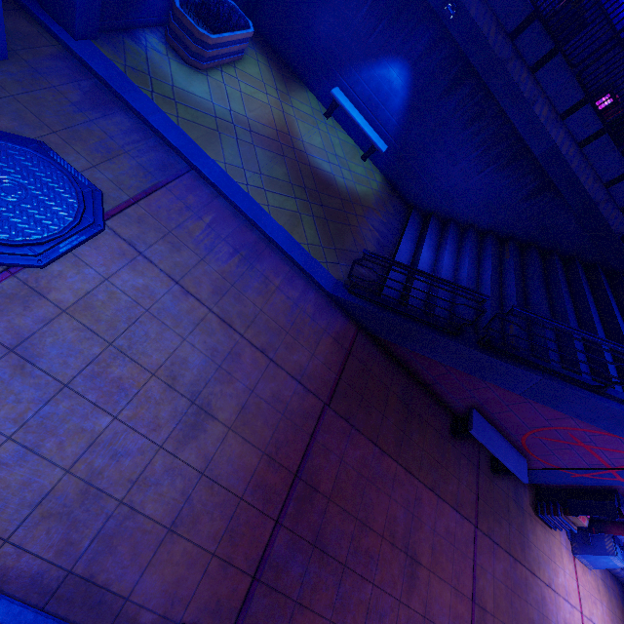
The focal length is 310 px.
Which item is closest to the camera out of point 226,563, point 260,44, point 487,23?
point 226,563

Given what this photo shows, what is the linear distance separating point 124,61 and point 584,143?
11.7 metres

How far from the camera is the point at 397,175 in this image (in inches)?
438

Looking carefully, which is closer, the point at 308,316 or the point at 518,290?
the point at 308,316

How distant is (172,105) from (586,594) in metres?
16.9

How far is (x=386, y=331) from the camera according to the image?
7344 millimetres

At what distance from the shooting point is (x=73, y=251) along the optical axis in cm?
447

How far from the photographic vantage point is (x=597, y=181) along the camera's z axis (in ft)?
30.0

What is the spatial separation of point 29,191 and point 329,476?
6.36m

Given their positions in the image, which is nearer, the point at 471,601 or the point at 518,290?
the point at 471,601

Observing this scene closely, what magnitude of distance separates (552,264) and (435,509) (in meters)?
8.65

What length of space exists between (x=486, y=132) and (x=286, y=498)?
1098 cm

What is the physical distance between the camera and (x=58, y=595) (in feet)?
10.5

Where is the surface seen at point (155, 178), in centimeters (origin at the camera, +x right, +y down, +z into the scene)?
(-287, -244, 571)

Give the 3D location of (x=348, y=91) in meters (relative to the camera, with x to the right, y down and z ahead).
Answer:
(1.17, -7.06, 9.97)

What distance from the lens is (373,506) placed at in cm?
588

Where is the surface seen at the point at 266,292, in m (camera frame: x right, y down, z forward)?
(-0.91, -0.40, 6.27)

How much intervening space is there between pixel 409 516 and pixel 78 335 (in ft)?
21.9

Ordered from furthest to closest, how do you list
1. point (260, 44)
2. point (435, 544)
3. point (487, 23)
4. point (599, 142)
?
point (260, 44), point (599, 142), point (487, 23), point (435, 544)

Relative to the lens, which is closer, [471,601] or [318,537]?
[318,537]

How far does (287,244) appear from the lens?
22.8 feet

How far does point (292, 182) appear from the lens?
794 centimetres

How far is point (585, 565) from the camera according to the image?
9680mm
